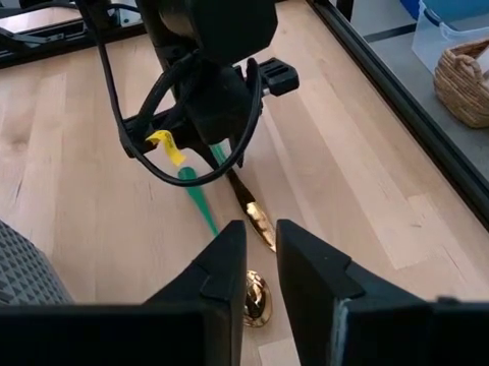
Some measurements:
The lateral correction needed for the teal handle seen at (200, 197) is to the left.
The separation between the fingertips and the yellow tag measures 207 mm.
The approach-axis offset between the TCP and the teal handle seen at (200, 197) is 249 mm.
